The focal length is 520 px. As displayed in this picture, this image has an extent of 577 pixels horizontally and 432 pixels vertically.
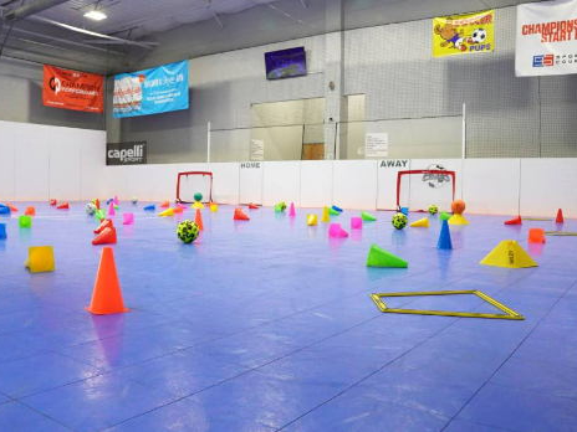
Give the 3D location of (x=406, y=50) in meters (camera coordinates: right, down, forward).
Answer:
(4.01, -5.70, 18.14)

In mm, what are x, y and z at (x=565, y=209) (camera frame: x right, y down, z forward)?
(7725, -192, 15119)

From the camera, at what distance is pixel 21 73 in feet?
73.1

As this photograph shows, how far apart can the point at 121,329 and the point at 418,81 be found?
16961mm

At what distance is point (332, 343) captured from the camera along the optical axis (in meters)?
2.64

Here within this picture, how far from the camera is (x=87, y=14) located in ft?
60.9

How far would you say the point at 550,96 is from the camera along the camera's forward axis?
52.6 feet

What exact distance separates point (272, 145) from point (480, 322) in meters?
19.1

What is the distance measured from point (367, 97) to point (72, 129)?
1345 centimetres

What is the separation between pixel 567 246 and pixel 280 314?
578 centimetres

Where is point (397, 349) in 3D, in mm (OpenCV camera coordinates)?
(528, 653, 2577)

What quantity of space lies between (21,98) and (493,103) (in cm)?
1913

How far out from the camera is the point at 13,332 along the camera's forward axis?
2.67 m

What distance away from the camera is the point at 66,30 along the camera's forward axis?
22.7m

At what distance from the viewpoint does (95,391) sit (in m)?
1.91

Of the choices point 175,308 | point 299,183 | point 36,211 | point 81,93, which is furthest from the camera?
point 81,93

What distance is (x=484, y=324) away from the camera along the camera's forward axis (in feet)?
10.2

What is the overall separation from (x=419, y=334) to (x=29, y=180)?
2225cm

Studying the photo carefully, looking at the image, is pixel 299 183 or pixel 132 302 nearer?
pixel 132 302

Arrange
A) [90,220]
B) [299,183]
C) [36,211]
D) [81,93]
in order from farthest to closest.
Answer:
1. [81,93]
2. [299,183]
3. [36,211]
4. [90,220]

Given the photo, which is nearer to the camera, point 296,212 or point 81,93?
point 296,212

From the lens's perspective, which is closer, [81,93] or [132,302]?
[132,302]

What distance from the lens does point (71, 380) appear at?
201cm
